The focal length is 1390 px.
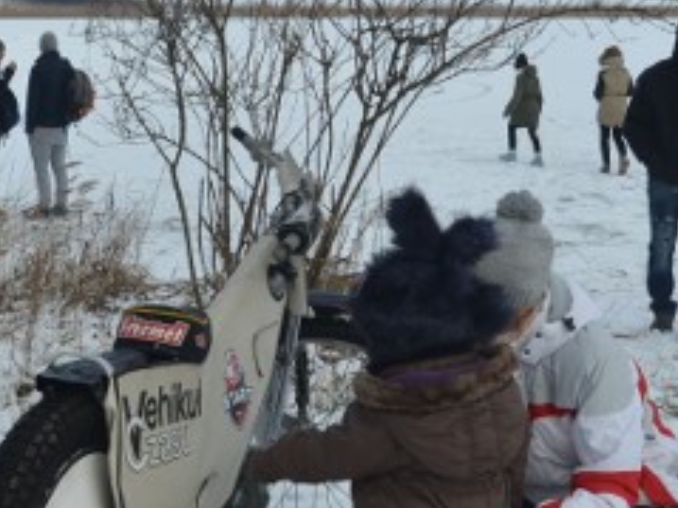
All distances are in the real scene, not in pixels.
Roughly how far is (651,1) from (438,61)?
110 cm

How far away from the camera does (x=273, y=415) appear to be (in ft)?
11.8

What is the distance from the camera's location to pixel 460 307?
2.87 metres

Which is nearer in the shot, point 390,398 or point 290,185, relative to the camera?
point 390,398

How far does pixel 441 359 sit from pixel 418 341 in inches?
3.1

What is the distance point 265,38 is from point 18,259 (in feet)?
7.38

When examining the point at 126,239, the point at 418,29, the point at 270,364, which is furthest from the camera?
the point at 126,239

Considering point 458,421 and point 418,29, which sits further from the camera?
point 418,29

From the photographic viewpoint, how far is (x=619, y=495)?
3186mm

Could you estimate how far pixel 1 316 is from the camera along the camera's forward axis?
698 cm

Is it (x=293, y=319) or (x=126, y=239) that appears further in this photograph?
(x=126, y=239)

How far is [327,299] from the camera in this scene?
3.90 metres

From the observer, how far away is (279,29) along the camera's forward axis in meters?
6.31

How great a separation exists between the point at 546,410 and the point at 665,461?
36cm

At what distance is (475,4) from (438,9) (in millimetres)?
159

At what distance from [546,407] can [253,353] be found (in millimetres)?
686

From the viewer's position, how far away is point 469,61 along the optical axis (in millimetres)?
6204

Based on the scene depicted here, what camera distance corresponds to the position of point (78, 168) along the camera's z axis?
1527cm

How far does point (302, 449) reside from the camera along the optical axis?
2.99 meters

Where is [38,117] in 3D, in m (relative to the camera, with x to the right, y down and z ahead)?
(-2.61, -1.18, 11.82)

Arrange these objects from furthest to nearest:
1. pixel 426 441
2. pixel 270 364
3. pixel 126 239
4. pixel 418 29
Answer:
pixel 126 239 → pixel 418 29 → pixel 270 364 → pixel 426 441

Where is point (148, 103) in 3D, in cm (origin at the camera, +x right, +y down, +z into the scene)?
(-102, -81, 736)

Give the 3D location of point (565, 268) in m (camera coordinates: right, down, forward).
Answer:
(1.50, 0.09, 9.53)
